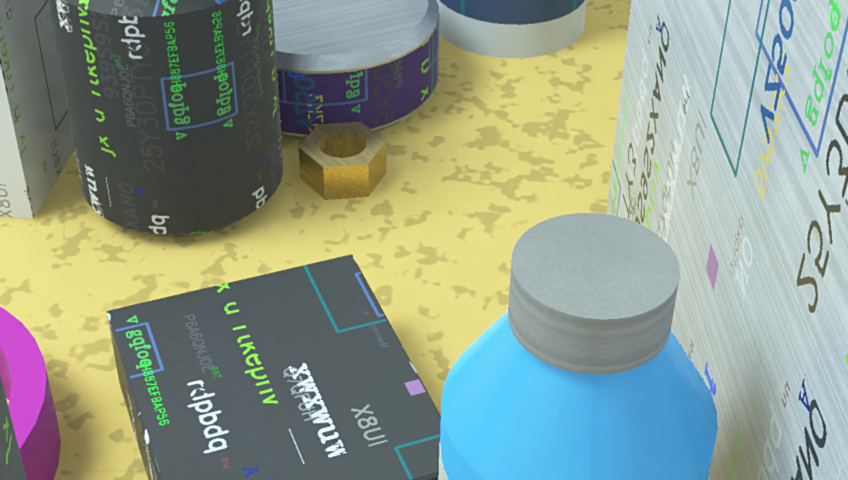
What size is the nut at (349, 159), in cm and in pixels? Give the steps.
Real size ≈ 2.9 cm
Opposite edges: (299, 163), (385, 157)
Apparent size = √((385 - 299)² + (163 - 157)²) = 86 px
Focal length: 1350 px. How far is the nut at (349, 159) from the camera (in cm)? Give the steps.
Distance from the camera = focal length × real size / apparent size = 1350 × 2.9 / 86 = 45.5 cm
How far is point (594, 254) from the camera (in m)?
0.242
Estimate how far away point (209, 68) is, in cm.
39.4
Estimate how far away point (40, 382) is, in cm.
34.8
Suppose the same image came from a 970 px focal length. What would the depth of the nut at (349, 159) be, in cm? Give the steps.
Distance from the camera = focal length × real size / apparent size = 970 × 2.9 / 86 = 32.7 cm
